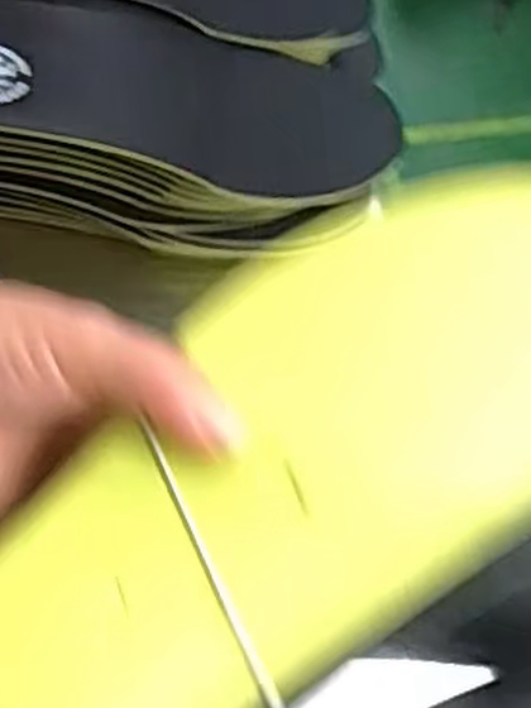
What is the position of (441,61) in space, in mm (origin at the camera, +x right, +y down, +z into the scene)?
(132, -223, 748)

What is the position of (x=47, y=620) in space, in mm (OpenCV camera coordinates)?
(-54, 64, 243)

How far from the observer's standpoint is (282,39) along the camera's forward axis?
55.0cm

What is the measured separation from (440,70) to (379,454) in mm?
545

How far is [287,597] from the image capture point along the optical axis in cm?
26.1

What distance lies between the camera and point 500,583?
1.522 ft

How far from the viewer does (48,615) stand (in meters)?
0.244

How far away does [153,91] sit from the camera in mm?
484

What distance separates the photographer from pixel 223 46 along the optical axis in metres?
0.526

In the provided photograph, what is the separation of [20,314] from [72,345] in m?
0.020

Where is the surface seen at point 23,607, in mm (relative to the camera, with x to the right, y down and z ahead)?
(-60, 62, 244)

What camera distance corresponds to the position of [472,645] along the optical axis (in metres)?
0.487

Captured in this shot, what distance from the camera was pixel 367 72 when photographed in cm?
58.7

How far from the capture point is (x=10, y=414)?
0.271 meters

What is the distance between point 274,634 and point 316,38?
0.394m
